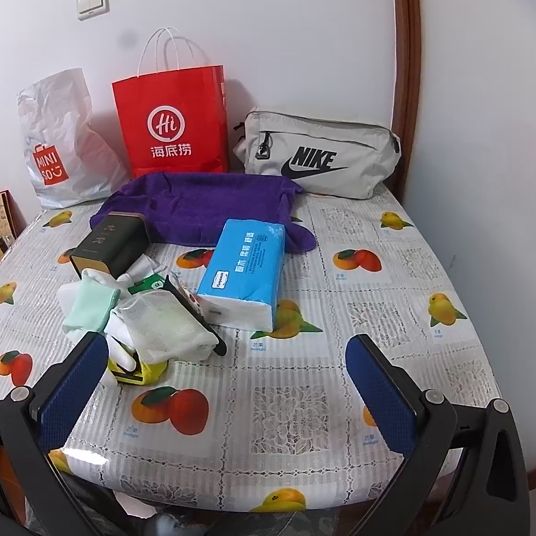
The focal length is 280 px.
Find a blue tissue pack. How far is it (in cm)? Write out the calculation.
Position in the image: (240, 282)
Opposite edges: (207, 268), (279, 279)
Span in pixels = √((279 - 207)² + (279 - 268)²) = 73 px
True span ≈ 8.8 cm
Depth = focal length × true span / span in pixels = 280 × 8.8 / 73 = 33.8 cm
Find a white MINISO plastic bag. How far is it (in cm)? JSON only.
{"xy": [74, 166], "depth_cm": 52.9}
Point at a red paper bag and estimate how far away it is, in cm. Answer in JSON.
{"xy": [172, 115], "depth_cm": 53.6}
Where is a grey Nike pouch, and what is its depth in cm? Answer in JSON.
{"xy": [336, 158], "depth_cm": 52.9}
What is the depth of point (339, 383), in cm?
26.5
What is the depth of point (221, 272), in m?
0.333
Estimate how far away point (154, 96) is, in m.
0.511
